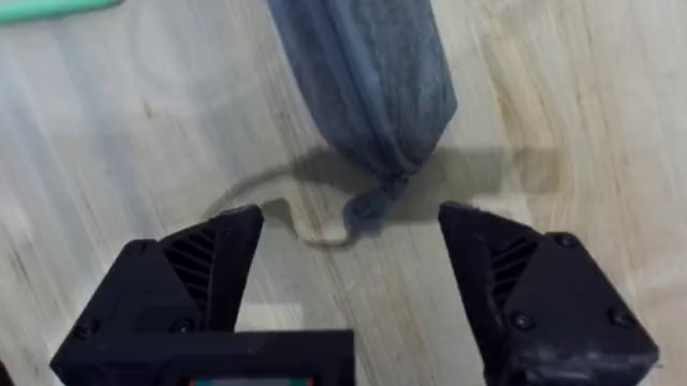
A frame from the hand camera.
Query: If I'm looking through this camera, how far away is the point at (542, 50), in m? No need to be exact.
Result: 0.24
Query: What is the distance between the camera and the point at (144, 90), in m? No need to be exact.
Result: 0.25
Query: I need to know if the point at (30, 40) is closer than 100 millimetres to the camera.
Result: no
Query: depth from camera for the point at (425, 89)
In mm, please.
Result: 186
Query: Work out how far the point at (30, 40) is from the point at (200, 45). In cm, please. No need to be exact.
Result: 11
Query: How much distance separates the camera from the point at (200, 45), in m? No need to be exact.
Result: 0.24
